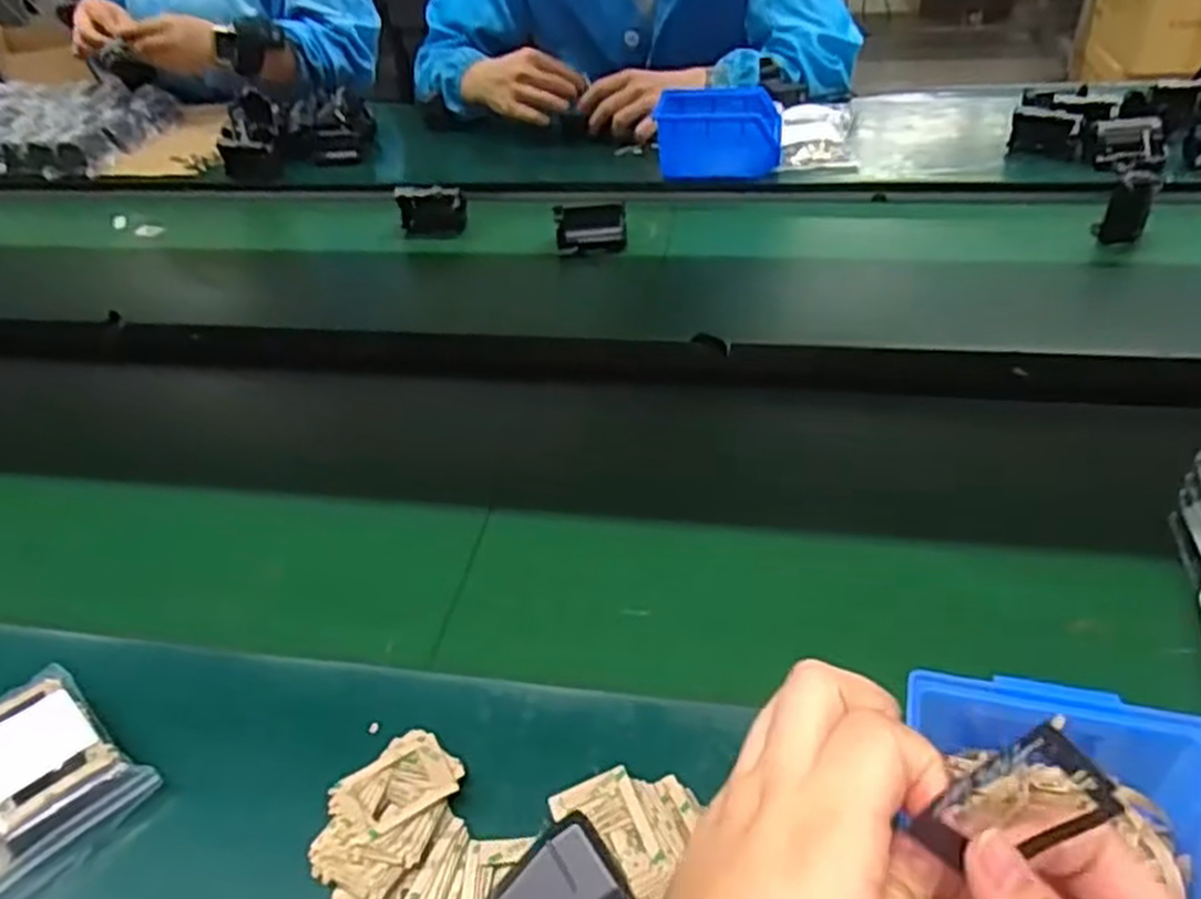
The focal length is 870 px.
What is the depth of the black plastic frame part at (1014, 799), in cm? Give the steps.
Opposite edges: (939, 860), (1093, 760)
Physical size: about 5.2 cm
Apparent size = sqrt((1093 - 939)^2 + (860 - 760)^2) = 184 px
Distance from the camera = focal length * physical size / apparent size = 870 * 5.2 / 184 = 24.6 cm
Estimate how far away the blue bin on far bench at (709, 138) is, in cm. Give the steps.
Opposite edges: (656, 132), (781, 132)
Physical size: about 14.2 cm
Apparent size = 781 - 656 = 125 px
Distance from the camera = focal length * physical size / apparent size = 870 * 14.2 / 125 = 98.8 cm
